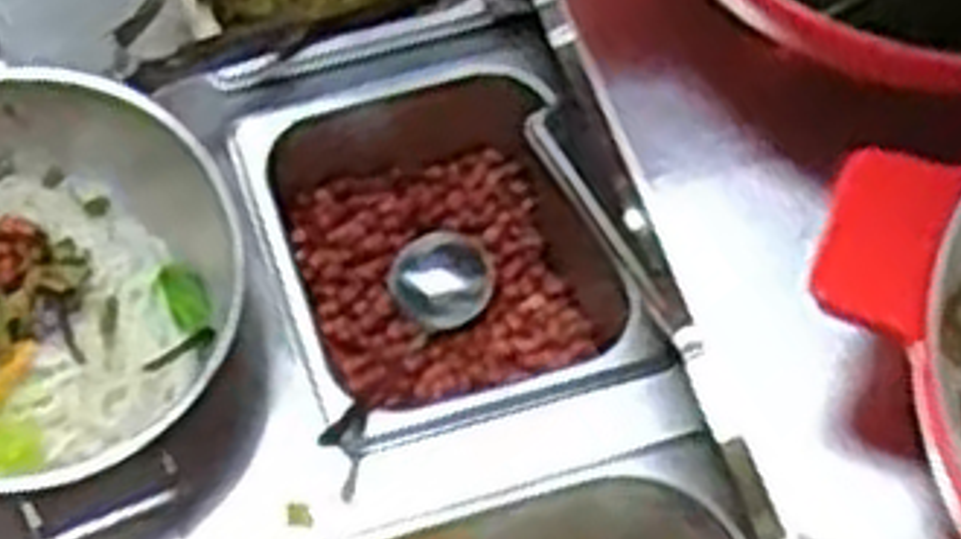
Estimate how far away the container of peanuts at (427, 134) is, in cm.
85.4
